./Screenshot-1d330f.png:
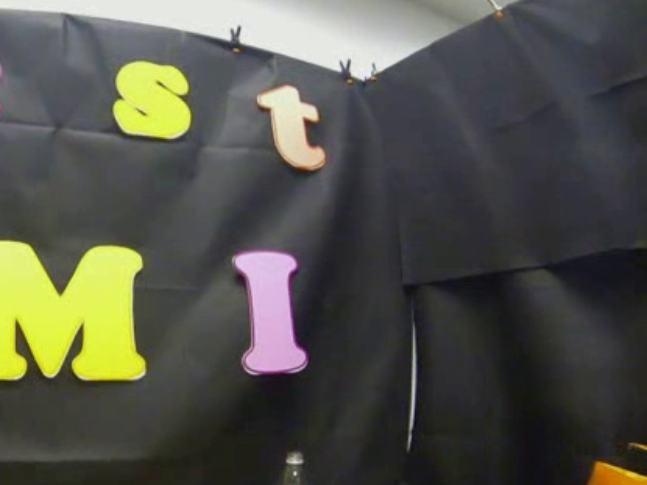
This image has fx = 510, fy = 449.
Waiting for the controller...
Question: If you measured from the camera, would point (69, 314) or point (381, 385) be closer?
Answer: Point (69, 314) is nearer.

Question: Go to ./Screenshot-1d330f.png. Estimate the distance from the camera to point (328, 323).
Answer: It's roughly 42.4 inches from the lens.

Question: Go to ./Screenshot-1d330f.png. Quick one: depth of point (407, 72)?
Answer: Somewhere near 52.2 inches.

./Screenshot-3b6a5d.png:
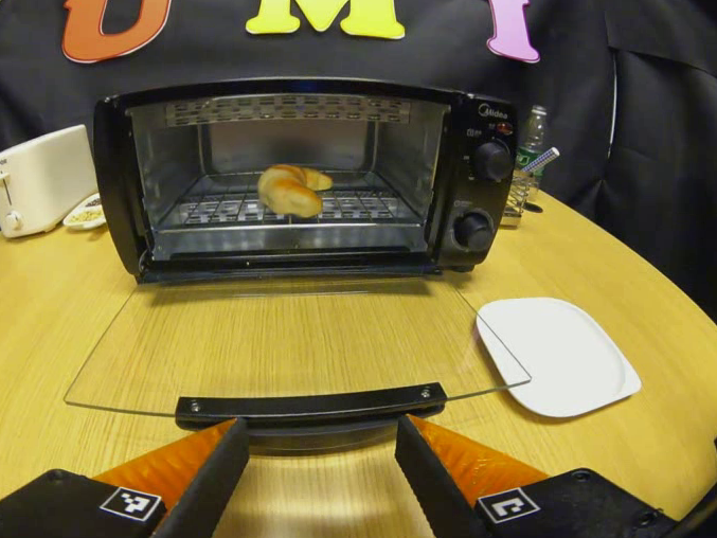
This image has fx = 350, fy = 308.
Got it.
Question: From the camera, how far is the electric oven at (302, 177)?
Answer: 11.9 inches.

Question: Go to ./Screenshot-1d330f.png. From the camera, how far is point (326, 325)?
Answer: I'd estimate 42.3 inches.

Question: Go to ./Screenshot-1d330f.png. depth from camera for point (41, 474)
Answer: Close to 24.9 inches.

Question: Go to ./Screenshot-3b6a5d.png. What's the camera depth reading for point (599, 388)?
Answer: 7.2 inches from the camera.

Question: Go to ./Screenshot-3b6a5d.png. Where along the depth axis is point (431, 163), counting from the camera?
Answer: About 10.2 inches from the camera.

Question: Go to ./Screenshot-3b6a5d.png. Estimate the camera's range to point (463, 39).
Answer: Somewhere near 21.6 inches.

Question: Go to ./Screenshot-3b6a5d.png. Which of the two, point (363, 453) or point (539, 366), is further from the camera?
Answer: Point (539, 366) is further.

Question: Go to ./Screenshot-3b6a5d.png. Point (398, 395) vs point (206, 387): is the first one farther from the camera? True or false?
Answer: false

